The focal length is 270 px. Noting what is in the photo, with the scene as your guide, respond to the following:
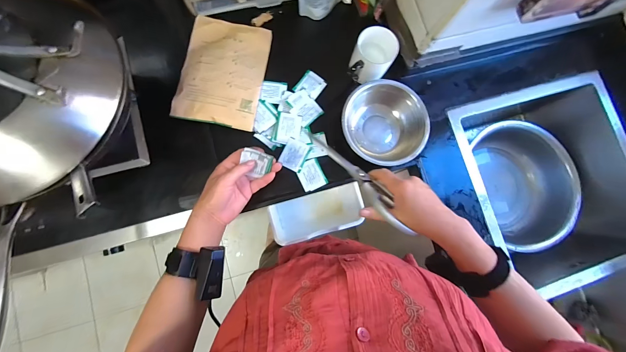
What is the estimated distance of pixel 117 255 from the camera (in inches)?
47.60

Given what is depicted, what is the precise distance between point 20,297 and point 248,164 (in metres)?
1.355

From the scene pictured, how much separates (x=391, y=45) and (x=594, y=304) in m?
0.840

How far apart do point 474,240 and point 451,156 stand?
275 mm

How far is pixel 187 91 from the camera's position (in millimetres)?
512

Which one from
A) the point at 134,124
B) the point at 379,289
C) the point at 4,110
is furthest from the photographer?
the point at 134,124

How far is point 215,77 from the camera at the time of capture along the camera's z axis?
522 mm

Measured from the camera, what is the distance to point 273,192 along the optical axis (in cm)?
54.1

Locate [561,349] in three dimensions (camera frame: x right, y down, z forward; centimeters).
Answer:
(27.4, 19.1, 29.4)

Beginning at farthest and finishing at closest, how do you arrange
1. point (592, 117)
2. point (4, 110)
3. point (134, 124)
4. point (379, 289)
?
point (592, 117) → point (134, 124) → point (4, 110) → point (379, 289)

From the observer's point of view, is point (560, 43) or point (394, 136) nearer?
point (394, 136)

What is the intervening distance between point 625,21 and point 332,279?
0.905 metres

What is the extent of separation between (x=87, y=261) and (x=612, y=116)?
5.981ft

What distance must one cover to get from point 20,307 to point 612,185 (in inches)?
80.36

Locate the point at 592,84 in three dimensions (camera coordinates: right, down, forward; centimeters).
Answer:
(66.5, -21.7, 63.5)

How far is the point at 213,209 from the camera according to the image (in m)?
0.408

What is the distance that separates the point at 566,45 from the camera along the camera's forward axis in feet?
2.314

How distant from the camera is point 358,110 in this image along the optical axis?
544 millimetres

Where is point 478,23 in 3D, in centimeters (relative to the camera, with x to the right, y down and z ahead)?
(30.6, -28.1, 49.2)

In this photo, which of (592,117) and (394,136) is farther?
(592,117)

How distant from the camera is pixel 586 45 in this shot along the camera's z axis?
0.677 meters

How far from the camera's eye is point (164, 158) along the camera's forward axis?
522mm

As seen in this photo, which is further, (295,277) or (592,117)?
(592,117)
